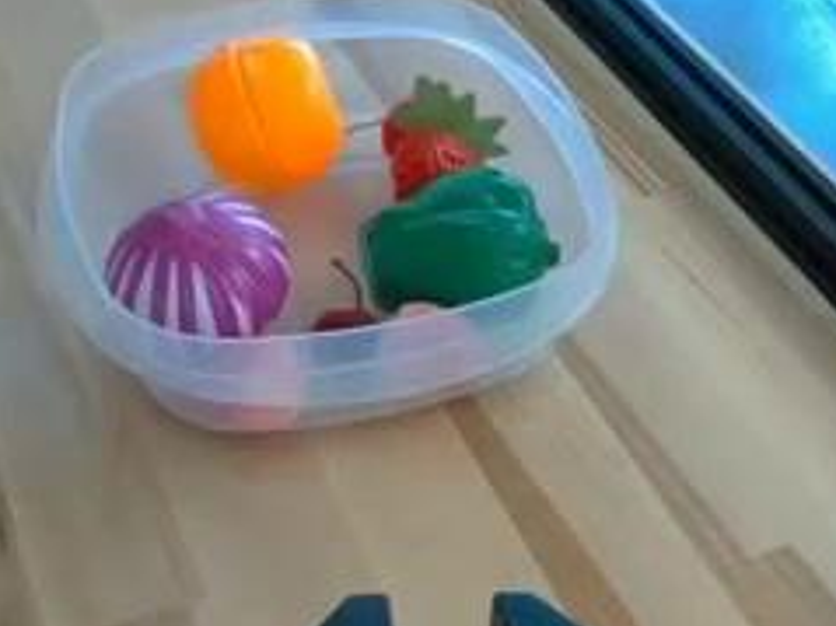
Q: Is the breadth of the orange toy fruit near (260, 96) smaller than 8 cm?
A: yes
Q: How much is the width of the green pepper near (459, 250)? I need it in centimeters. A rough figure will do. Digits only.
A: 5
